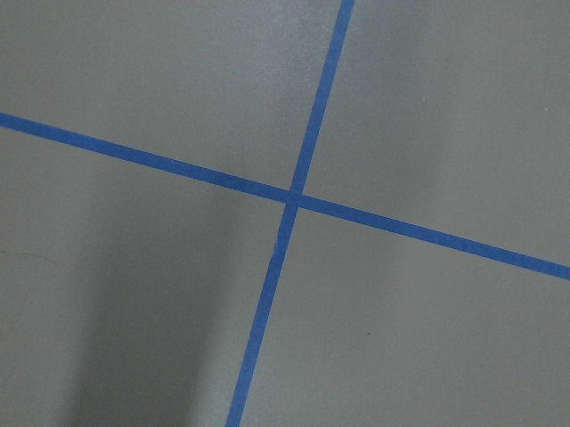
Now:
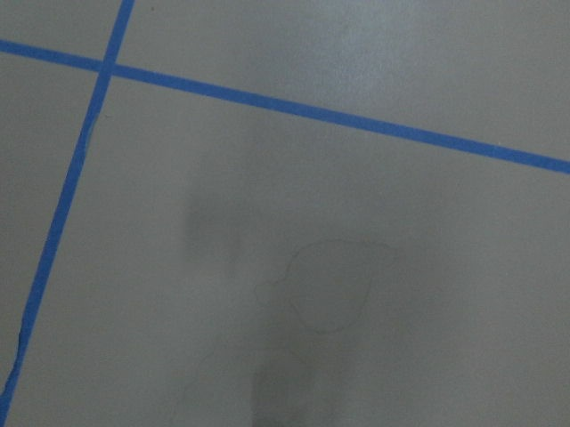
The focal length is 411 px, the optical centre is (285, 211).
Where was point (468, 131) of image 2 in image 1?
[144, 142]
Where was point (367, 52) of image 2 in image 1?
[47, 53]
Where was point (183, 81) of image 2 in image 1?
out of view
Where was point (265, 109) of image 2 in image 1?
out of view
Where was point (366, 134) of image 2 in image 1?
[37, 140]
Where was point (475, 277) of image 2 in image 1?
[134, 289]
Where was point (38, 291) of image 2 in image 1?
out of view
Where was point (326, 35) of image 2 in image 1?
[5, 32]
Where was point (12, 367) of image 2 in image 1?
out of view
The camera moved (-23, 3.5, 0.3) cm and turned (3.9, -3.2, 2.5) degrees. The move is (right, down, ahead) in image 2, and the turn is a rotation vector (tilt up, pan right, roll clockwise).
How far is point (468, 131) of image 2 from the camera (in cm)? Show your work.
Same point in image 1: (144, 142)
Lens distortion: small
Without the rotation = (144, 142) rotated by (-3.9, 3.2, -2.5) degrees = (168, 177)
Shift in x = 168 - 468 = -300 px
Pixels from centre = 168 - 285 = -117 px
Depth = (focal length * move right - pixels from centre * move ahead) / shift = (411 * (-23) - (-117) * 0.3) / (-300) = (-9453 - (-35.1)) / (-300) = -9417.9 / (-300) = 31.4 cm
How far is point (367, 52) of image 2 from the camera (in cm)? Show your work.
Same point in image 1: (47, 53)
Lens distortion: small
Without the rotation = (47, 53) rotated by (-3.9, 3.2, -2.5) degrees = (76, 98)
Shift in x = 76 - 367 = -291 px
Pixels from centre = 76 - 285 = -209 px
Depth = (focal length * move right - pixels from centre * move ahead) / shift = (411 * (-23) - (-209) * 0.3) / (-291) = (-9453 - (-62.7)) / (-291) = -9390.3 / (-291) = 32.3 cm
